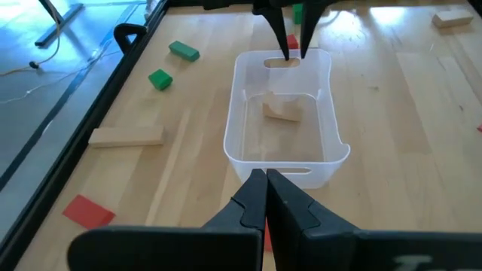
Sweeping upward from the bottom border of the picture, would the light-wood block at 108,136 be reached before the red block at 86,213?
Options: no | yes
no
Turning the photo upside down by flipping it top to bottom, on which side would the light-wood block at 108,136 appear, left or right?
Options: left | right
left
